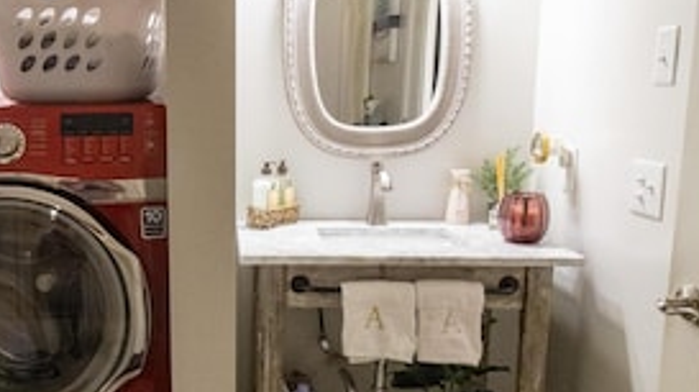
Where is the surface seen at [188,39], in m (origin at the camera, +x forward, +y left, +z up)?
(1.28, 0.29, 0.28)

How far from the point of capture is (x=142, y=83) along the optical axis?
5.25 feet

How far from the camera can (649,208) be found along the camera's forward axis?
71.0 inches

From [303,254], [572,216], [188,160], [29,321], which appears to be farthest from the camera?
[572,216]

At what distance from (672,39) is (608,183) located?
39 centimetres

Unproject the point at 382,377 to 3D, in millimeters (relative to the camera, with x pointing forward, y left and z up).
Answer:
(2143, -84, -528)

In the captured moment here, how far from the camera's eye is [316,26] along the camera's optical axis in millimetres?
2297

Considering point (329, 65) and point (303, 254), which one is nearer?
point (303, 254)

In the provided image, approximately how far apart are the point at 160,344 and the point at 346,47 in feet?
3.95

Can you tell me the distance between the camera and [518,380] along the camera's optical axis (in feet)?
6.64

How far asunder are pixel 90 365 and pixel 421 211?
1273 millimetres

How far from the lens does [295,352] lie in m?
2.36

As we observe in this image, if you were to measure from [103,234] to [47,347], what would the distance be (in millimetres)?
335

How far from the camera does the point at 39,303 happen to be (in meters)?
1.55

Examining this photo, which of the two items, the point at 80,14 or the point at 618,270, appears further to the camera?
the point at 618,270

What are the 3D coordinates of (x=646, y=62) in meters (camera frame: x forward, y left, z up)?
(1.84, -0.65, 0.30)

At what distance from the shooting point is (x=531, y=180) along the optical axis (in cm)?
241

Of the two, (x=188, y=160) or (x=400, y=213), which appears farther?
(x=400, y=213)

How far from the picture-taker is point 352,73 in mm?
2340

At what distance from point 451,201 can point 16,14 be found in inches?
55.1

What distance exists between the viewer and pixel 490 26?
242cm

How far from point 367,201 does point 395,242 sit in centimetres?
32

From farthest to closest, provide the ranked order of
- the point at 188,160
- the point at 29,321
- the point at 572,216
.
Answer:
the point at 572,216, the point at 29,321, the point at 188,160
